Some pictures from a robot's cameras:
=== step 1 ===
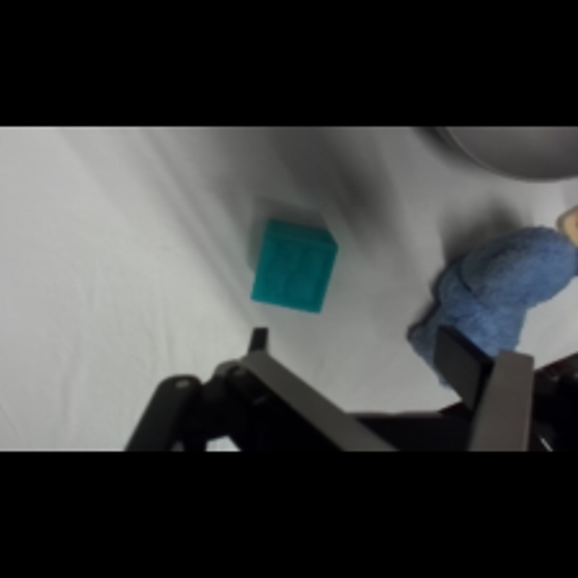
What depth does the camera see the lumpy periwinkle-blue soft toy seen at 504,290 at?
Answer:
Around 9 inches
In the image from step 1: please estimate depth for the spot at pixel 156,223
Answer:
Around 10 inches
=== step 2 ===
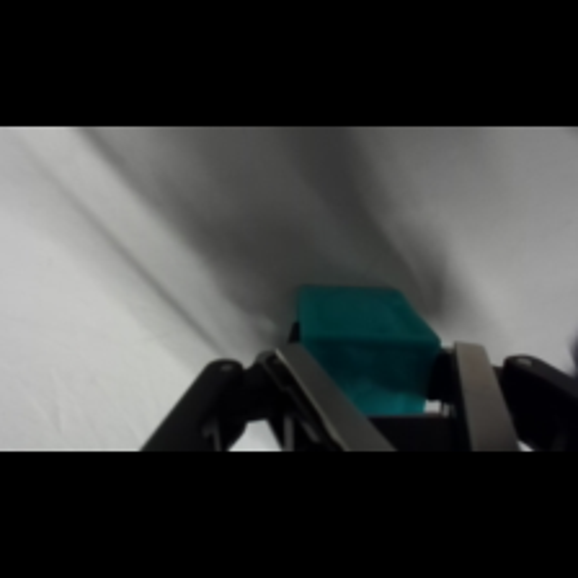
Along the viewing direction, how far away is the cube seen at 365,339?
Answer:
Around 5 inches
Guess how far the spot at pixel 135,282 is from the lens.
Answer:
Around 6 inches
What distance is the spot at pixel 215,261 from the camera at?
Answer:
Around 6 inches
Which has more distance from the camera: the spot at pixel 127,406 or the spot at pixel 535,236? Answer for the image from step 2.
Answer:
The spot at pixel 127,406
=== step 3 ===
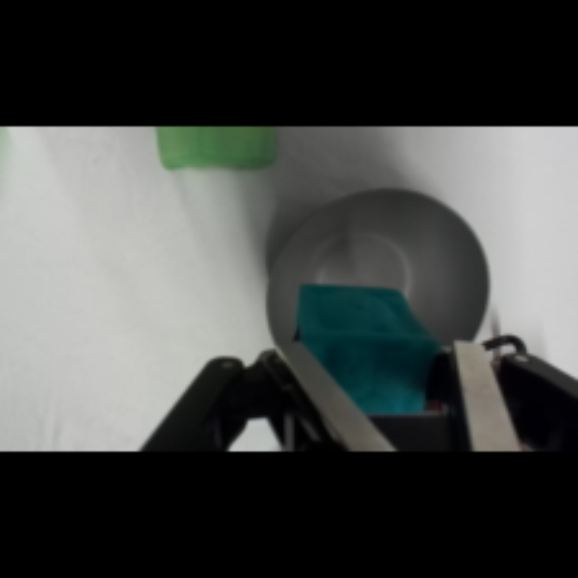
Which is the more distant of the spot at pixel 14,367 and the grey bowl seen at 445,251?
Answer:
The spot at pixel 14,367
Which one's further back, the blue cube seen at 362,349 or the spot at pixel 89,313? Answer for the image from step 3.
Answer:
The spot at pixel 89,313
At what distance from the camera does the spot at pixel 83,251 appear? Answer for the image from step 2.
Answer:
Around 6 inches
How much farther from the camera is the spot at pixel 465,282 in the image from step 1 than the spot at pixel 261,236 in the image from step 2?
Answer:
4 inches
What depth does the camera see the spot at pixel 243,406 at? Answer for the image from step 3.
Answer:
Around 4 inches
